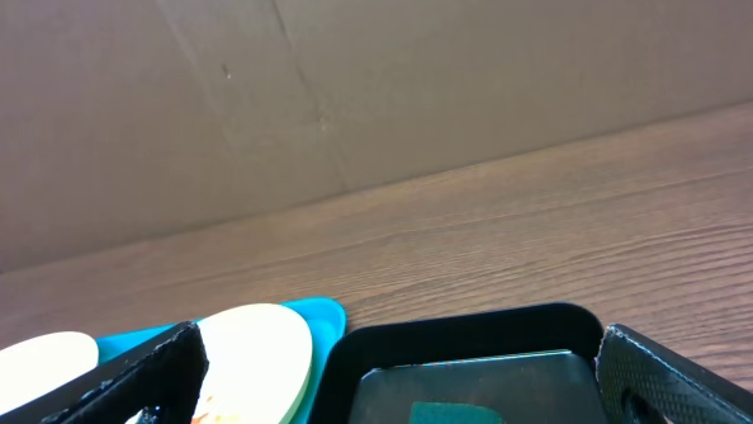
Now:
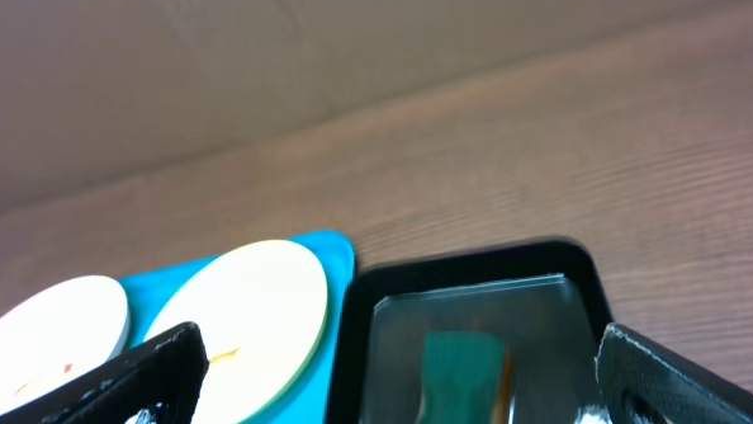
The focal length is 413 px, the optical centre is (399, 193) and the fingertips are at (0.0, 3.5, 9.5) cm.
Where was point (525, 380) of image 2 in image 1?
out of view
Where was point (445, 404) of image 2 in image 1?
out of view
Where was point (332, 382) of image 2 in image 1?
out of view
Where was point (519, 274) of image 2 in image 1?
[522, 349]
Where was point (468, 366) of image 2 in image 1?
out of view
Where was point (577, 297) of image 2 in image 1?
[587, 374]
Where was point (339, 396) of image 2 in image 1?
out of view
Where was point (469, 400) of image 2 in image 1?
out of view
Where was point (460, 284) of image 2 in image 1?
[457, 358]
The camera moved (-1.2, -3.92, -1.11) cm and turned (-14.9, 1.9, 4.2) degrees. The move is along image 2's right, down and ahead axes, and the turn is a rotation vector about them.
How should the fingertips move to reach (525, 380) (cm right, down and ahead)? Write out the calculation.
Match in image 1: out of view, so can't triangulate
Estimated depth ≈ 27.3 cm
Right of the camera = (x - centre x) × depth / focal length = (525 - 399) × 27.3 / 413 = 8.3 cm
Down from the camera = (y - centre y) × depth / focal length = (380 - 193) × 27.3 / 413 = 12.4 cm
Offset = (right, down, depth) - fingertips = (8.3, 12.4, 27.3) - (0.0, 3.5, 9.5) = (8.3, 8.9, 17.8) cm
Between the fingers? no
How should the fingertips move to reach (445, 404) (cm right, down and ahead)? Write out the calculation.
Match in image 1: out of view, so can't triangulate
Estimated depth ≈ 25.4 cm
Right of the camera = (x - centre x) × depth / focal length = (445 - 399) × 25.4 / 413 = 2.8 cm
Down from the camera = (y - centre y) × depth / focal length = (404 - 193) × 25.4 / 413 = 13.0 cm
Offset = (right, down, depth) - fingertips = (2.8, 13.0, 25.4) - (0.0, 3.5, 9.5) = (2.8, 9.5, 15.9) cm
Between the fingers? no
